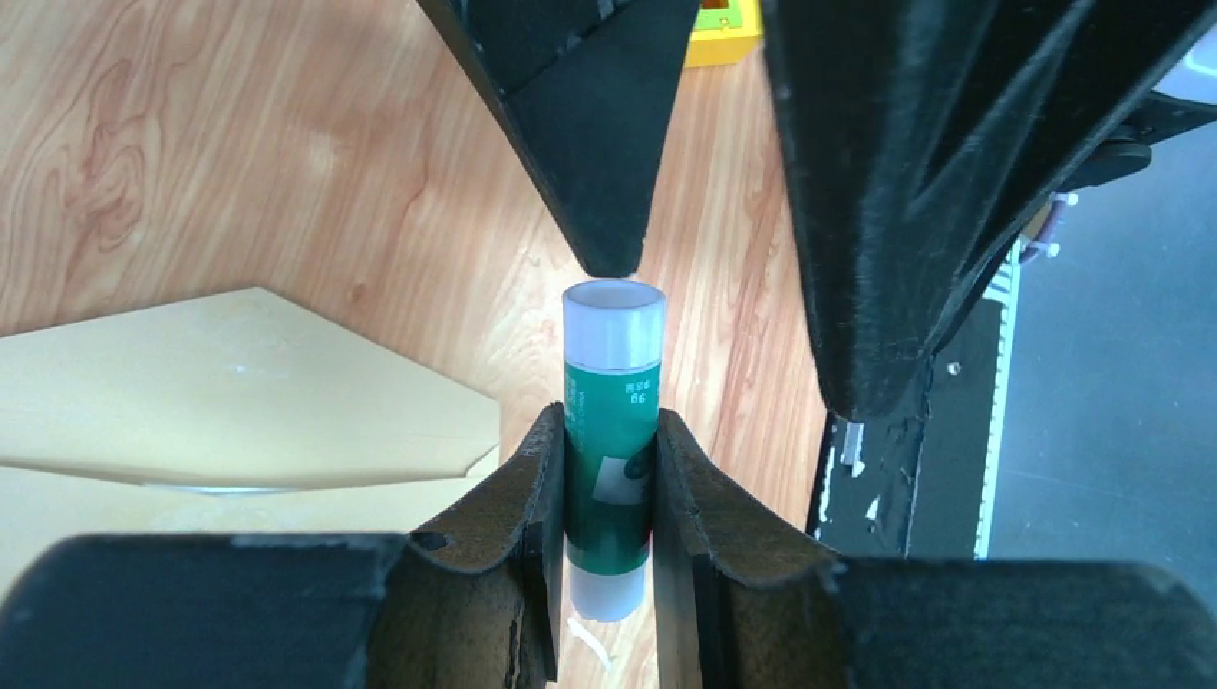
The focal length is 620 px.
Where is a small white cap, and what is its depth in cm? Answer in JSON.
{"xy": [614, 309], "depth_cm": 11.0}
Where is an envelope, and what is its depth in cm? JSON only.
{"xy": [208, 415], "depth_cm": 25.7}
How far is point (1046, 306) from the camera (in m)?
0.427
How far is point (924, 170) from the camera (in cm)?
6.6
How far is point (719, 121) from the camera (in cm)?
35.4
